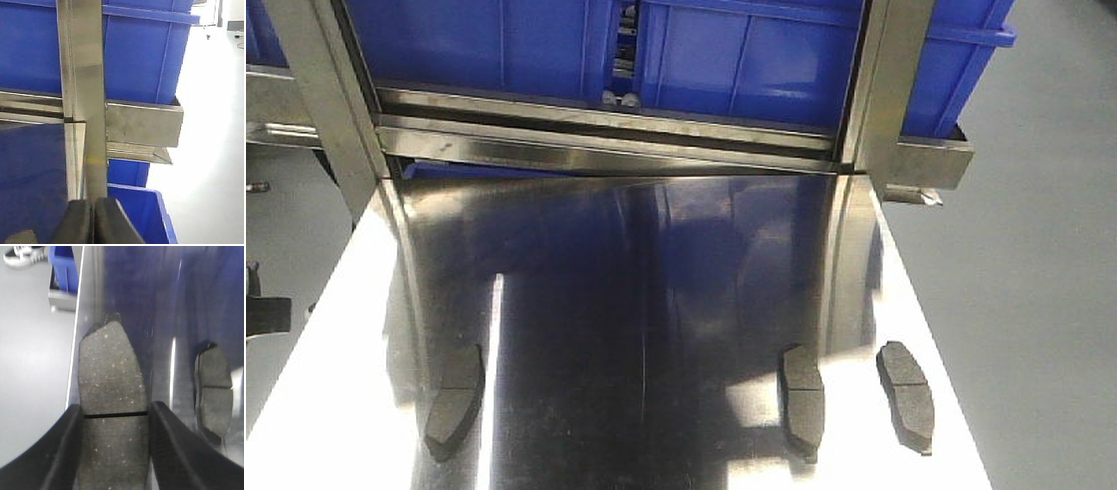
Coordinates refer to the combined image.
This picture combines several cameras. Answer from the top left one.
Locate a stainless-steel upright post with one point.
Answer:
[80,59]

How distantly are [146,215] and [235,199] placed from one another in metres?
1.030

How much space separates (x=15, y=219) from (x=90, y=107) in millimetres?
274

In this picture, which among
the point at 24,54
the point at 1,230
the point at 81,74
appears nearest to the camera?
the point at 1,230

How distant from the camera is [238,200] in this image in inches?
86.78

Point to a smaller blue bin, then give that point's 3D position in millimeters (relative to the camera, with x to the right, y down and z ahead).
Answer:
[152, 228], at (90, 312, 1254)

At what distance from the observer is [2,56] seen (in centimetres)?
71.4

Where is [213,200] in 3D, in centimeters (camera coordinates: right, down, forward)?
(45.8, 39.6, 219.1)

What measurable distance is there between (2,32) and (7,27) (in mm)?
12

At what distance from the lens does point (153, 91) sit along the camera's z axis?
77.7cm

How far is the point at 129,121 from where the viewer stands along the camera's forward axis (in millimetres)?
755

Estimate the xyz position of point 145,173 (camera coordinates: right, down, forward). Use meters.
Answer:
(0.075, 0.167, 1.380)

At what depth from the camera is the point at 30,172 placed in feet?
1.666

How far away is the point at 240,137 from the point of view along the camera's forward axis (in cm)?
290.2

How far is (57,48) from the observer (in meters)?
0.710

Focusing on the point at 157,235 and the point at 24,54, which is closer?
the point at 24,54

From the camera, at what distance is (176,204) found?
6.864ft

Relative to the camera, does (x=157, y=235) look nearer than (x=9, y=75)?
No

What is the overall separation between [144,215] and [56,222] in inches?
36.91
